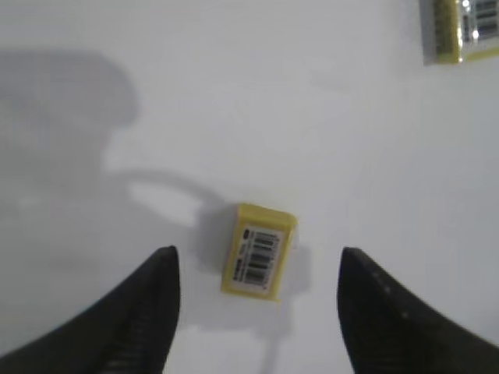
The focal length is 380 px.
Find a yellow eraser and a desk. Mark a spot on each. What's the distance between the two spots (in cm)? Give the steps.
Yellow eraser: at (257, 251), depth ≈ 14.0 cm
Desk: at (312, 117), depth ≈ 14.0 cm
Gap across the image ≈ 5.3 cm
Depth gap = 14.0 - 14.0 = 0.0 cm
Total distance = √(gap across the image² + depth gap²) = √(5.3² + 0.0²) = 5.3 cm
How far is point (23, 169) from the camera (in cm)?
13.9
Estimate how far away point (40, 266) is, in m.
0.15
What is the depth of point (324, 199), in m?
0.15
